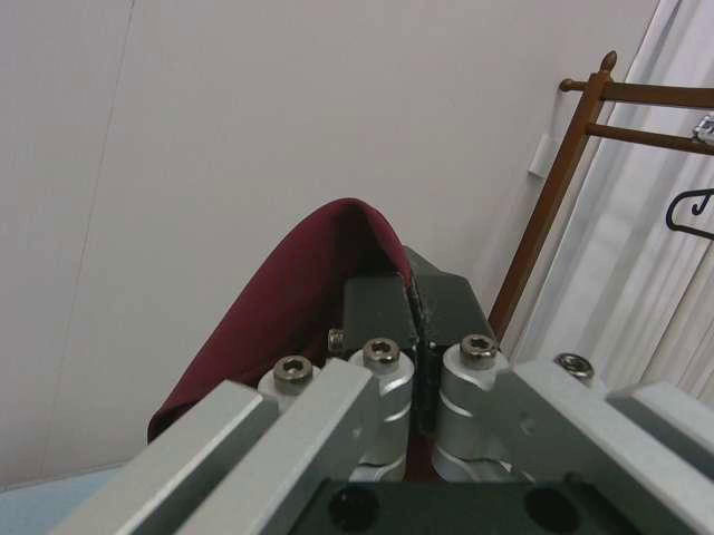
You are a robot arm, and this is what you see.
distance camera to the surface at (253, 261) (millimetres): 736
